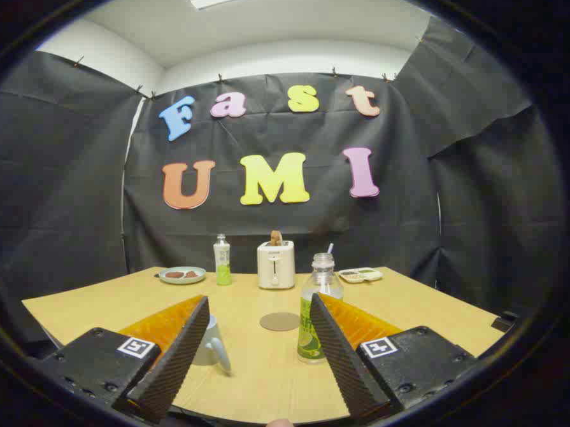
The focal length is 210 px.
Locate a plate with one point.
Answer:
[182, 275]

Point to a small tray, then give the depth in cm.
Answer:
(360, 275), 69.9 cm

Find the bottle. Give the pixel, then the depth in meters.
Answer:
(309, 337), 0.237 meters

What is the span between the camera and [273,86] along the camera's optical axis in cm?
106.8

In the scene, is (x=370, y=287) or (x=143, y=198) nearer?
(x=370, y=287)

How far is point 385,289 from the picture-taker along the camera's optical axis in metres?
0.548

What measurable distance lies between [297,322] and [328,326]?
0.369 meters

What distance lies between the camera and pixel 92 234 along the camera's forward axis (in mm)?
693

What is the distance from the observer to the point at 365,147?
97.8 centimetres

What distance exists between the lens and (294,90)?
1.061m

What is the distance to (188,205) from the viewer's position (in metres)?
0.969

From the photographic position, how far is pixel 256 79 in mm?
1077

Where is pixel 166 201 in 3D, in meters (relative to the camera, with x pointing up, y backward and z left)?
(0.076, -0.966, 0.629)

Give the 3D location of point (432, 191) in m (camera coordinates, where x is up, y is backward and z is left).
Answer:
(0.135, -0.872, -0.795)

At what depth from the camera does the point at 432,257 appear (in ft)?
2.677

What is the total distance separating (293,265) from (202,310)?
0.580 m

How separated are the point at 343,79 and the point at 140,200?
5.244 feet

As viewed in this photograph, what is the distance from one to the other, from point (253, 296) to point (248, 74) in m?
1.593

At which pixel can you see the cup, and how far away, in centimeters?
(213, 348), 19.6 centimeters

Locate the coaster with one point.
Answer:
(280, 321)

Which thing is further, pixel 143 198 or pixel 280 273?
pixel 143 198

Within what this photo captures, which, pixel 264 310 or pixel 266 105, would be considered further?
pixel 266 105

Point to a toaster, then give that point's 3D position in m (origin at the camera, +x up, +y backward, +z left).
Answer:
(276, 265), at (-0.191, -0.645, 0.024)
